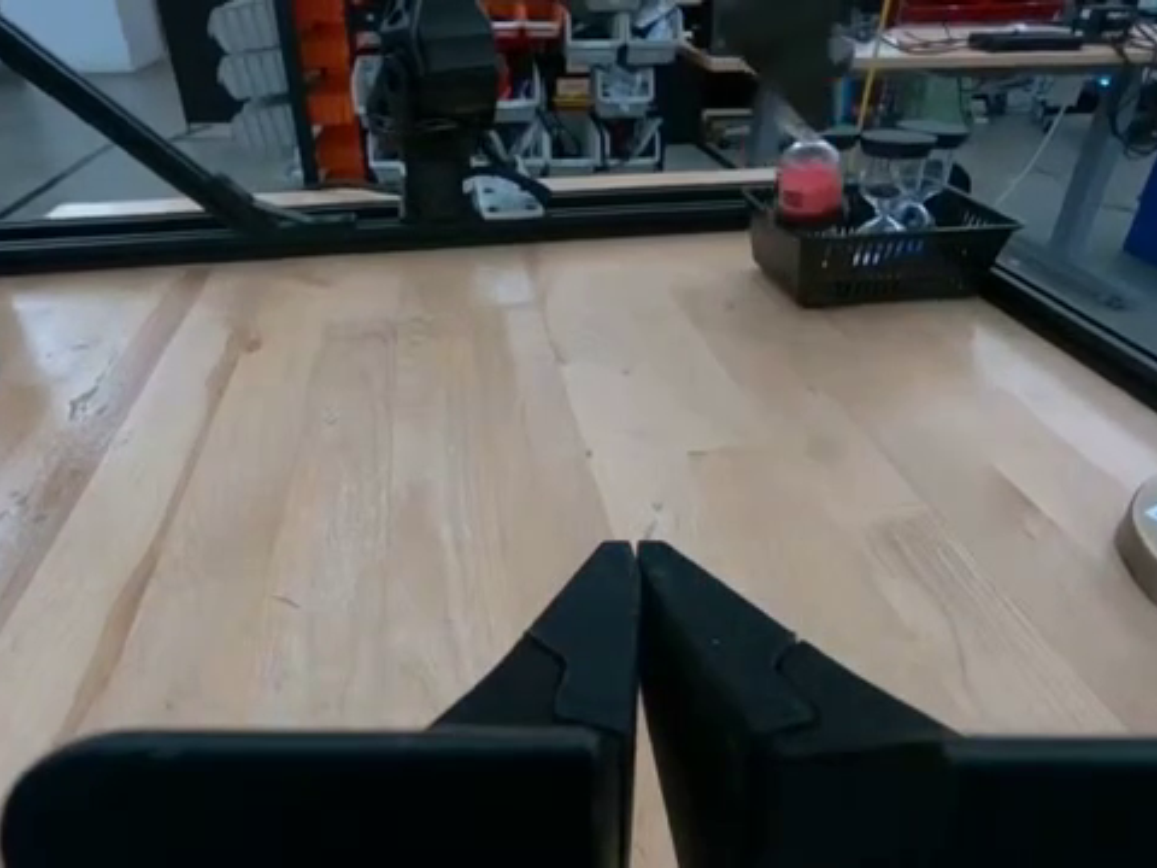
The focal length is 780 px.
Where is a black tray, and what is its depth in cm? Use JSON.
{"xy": [832, 266], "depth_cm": 49.9}
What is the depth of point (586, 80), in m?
2.103
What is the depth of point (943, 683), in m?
0.261
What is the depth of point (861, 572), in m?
0.308
